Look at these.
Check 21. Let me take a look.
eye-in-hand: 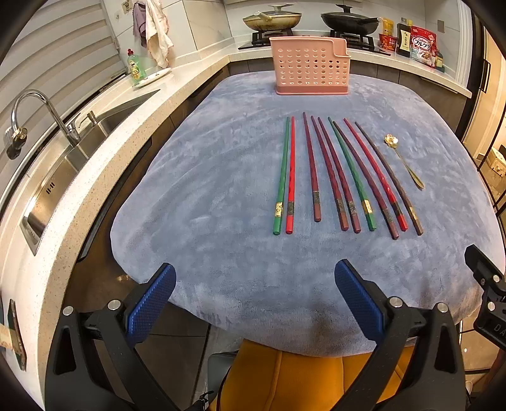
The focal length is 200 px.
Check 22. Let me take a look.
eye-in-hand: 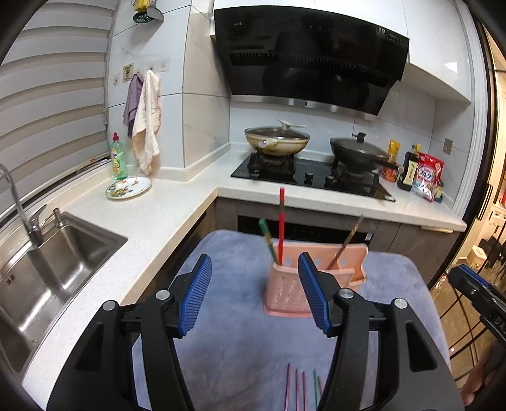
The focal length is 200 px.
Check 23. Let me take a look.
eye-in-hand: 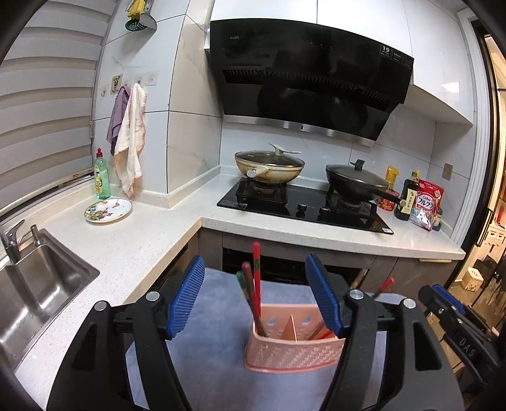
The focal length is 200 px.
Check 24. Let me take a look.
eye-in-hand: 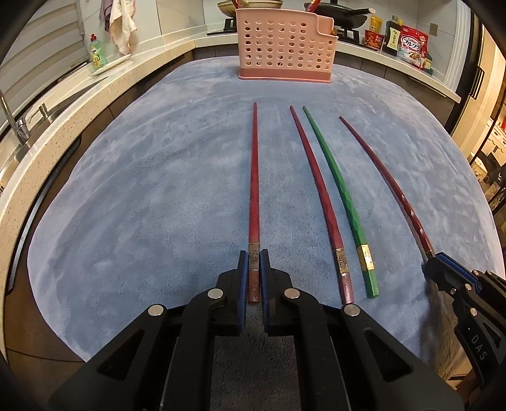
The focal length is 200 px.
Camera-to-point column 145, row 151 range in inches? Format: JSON {"answer_in": 7.5}
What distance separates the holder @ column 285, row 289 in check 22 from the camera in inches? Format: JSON {"answer_in": 12.0}
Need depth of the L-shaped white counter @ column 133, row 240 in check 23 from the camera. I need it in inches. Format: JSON {"answer_in": 18.5}
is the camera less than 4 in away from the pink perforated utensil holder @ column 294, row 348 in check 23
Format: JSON {"answer": false}
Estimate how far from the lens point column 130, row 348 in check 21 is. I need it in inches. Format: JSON {"answer_in": 1.7}
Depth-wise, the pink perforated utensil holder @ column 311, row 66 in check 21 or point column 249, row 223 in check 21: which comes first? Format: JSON {"answer": "point column 249, row 223 in check 21"}
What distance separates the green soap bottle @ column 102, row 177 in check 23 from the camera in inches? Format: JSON {"answer_in": 25.4}
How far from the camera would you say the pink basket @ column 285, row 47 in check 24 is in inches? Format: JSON {"answer_in": 9.9}
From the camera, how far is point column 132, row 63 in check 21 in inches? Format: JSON {"answer_in": 25.9}
